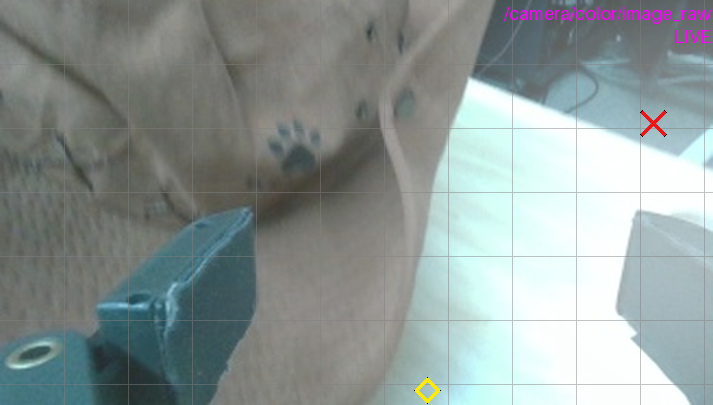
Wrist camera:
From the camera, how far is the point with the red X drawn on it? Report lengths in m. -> Approximately 1.496 m
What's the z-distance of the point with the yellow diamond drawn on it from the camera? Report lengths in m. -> Approximately 0.255 m
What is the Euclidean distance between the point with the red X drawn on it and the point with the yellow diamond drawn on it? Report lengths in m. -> Approximately 1.601 m
